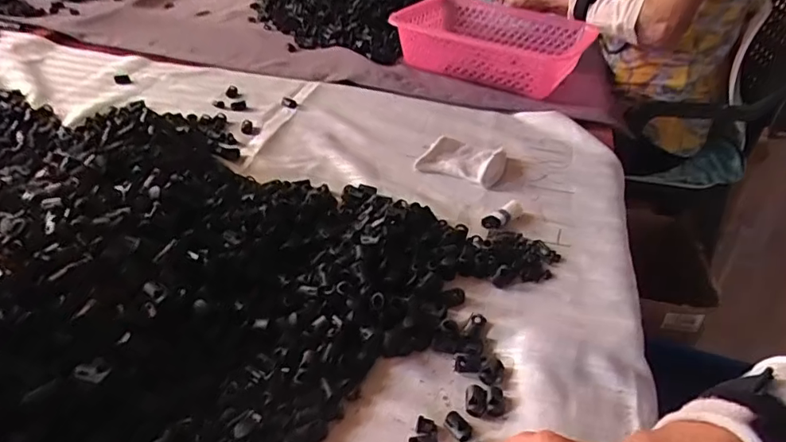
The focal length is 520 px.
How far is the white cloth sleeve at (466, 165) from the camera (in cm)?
60.7
